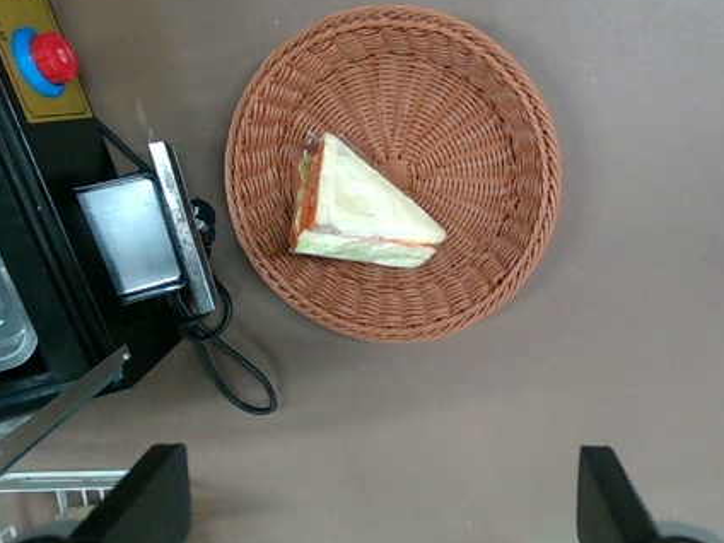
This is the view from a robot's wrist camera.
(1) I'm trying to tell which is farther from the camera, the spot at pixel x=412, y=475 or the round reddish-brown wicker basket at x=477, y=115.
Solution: spot at pixel x=412, y=475
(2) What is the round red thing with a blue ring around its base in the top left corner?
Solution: It looks like a red push button mounted on a yellow panel.
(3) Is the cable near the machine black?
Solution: Yes, it's black.
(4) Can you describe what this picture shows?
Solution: A wrapped triangular sandwich sits in a round woven basket on a greyish-brown surface, with a black machine and its coiled cable to the left and dark gripper fingers at the bottom edge.
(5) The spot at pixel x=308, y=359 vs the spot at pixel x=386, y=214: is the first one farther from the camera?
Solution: yes
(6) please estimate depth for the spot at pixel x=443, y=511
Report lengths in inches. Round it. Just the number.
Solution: 28
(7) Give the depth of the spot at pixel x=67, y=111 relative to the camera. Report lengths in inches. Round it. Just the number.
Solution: 23
